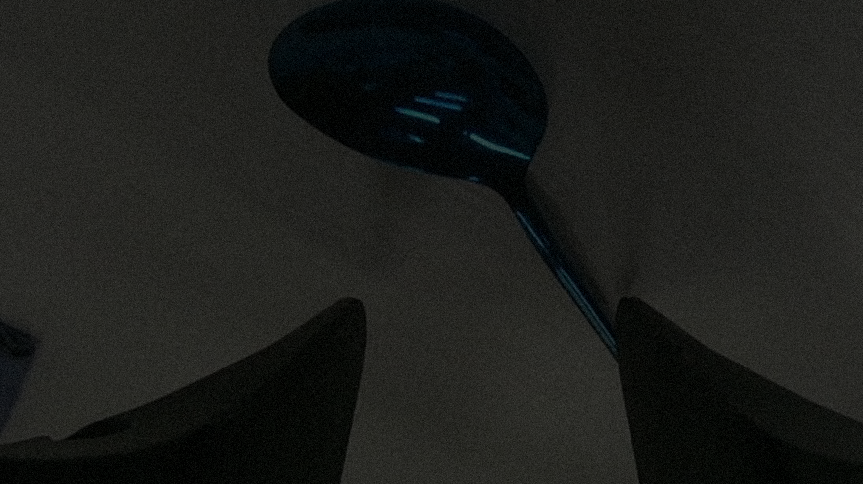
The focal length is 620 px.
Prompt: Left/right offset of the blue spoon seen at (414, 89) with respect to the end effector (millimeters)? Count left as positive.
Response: 12

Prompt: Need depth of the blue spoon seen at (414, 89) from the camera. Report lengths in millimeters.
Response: 105

